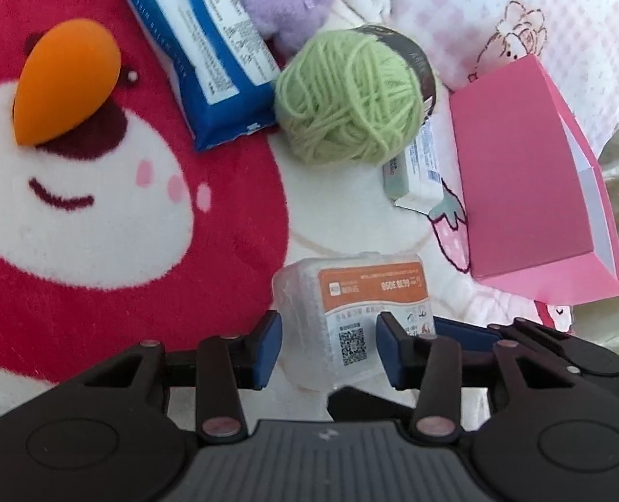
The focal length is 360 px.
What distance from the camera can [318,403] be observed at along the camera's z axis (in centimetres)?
16.7

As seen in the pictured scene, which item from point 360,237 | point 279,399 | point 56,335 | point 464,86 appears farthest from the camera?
point 464,86

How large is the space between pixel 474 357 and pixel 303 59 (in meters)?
0.143

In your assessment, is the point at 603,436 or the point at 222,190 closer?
the point at 603,436

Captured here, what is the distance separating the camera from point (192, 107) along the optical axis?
147 millimetres

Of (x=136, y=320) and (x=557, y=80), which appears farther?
(x=557, y=80)

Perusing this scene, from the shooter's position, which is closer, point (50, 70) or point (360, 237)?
point (50, 70)

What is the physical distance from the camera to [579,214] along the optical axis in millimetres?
214

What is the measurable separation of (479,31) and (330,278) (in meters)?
0.314

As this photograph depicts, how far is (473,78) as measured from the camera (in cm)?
33.7

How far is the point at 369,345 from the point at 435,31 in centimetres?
29.4

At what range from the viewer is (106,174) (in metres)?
0.128

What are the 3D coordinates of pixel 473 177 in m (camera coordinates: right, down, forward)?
(0.150, -0.066, 0.306)

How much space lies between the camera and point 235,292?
0.157m

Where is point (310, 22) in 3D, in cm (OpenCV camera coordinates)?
(-0.1, -13.9, 19.2)

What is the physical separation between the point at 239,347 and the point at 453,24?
0.336 metres

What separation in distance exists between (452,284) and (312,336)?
163 millimetres

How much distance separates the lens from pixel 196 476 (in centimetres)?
4.9

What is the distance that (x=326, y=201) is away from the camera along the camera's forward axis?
0.206m

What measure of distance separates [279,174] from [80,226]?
0.343 feet

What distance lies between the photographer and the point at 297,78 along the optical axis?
0.155 m

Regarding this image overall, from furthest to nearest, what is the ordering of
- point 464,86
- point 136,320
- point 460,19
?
1. point 464,86
2. point 460,19
3. point 136,320

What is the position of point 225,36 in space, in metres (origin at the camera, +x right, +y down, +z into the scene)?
(-0.045, -0.111, 0.162)
